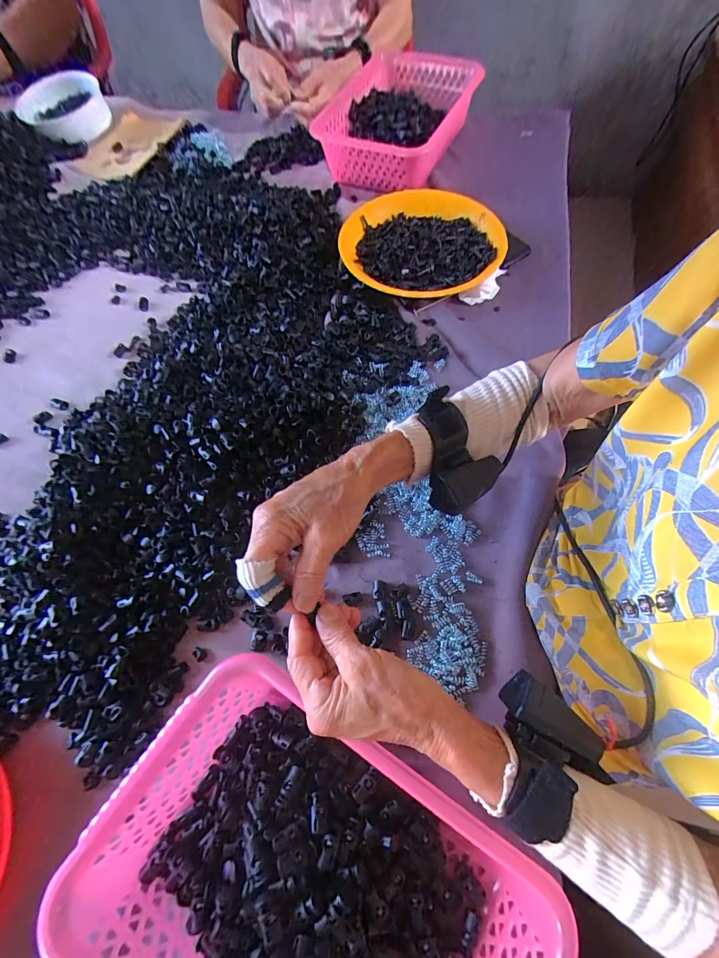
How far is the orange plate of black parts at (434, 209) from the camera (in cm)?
54.7
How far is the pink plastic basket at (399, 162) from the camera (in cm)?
64.2
